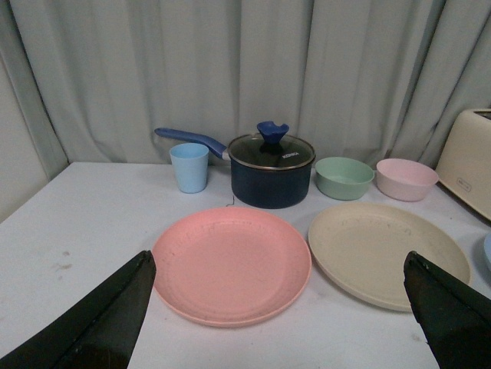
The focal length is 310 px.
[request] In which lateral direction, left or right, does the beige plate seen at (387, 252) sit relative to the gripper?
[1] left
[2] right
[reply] [2]
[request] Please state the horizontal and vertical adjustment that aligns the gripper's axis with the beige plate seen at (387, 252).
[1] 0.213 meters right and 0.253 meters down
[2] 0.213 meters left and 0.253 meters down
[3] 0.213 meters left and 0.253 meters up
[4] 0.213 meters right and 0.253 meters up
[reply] [1]
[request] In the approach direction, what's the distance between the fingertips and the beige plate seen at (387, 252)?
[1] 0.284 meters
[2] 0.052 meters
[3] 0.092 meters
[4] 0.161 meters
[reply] [1]
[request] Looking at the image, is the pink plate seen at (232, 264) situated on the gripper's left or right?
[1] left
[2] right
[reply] [1]
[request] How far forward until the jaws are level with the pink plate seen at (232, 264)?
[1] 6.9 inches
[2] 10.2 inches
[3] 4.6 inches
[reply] [2]
